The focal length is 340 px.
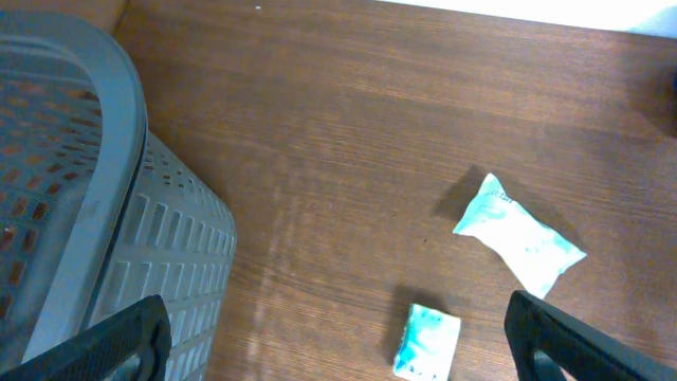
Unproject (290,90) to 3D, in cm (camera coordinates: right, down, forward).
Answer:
(-6.9, -13.9, 47.2)

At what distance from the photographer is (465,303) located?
15.07 inches

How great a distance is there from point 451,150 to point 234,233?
0.284 metres

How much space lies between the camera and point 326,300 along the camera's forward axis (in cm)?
39.6

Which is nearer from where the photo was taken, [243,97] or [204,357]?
[204,357]

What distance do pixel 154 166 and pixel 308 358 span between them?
276 mm

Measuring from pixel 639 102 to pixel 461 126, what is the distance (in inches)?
8.71

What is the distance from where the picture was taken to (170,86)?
49.1 centimetres

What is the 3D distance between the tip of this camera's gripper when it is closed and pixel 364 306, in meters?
0.313

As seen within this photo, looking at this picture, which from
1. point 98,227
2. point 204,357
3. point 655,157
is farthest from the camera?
point 655,157

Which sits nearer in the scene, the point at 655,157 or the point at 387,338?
the point at 387,338

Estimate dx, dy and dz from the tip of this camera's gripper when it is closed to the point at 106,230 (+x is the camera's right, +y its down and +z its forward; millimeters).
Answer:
(-100, -17, 52)

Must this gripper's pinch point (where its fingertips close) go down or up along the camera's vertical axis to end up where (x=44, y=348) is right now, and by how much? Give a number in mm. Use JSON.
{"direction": "down", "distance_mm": 28}

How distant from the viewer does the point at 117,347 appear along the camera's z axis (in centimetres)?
7.4

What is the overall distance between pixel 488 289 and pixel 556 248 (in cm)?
8.4

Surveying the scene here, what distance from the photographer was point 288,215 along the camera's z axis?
0.426m

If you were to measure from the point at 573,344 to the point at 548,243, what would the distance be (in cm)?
33.2

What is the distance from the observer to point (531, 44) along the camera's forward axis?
0.457 metres

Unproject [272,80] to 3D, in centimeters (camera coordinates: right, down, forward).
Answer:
(-9.5, -15.4, 47.9)

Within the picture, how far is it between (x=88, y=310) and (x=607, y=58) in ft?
1.931

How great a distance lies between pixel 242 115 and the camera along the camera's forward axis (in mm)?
468

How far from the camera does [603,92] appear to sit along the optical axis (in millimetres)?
432

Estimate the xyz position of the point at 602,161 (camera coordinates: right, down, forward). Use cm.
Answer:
(31.6, -3.6, 41.0)

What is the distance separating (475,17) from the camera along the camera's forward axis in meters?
0.476

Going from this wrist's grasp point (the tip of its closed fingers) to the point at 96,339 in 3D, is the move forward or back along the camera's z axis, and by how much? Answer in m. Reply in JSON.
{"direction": "back", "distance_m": 0.027}

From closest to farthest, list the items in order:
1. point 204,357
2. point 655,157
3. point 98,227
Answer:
point 98,227 < point 204,357 < point 655,157

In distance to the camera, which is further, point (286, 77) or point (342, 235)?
point (286, 77)
